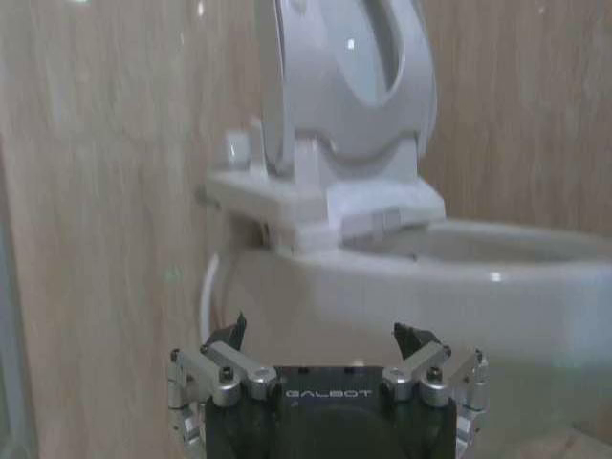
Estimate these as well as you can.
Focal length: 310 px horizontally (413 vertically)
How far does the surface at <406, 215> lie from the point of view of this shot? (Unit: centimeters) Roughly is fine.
61
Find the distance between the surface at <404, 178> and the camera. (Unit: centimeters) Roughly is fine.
65
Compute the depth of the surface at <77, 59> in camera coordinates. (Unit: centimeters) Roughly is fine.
61
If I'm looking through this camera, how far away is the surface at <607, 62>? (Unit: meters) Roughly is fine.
0.65
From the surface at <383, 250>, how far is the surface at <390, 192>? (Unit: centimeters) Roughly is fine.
9
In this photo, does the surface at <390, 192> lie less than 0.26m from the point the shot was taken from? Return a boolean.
False
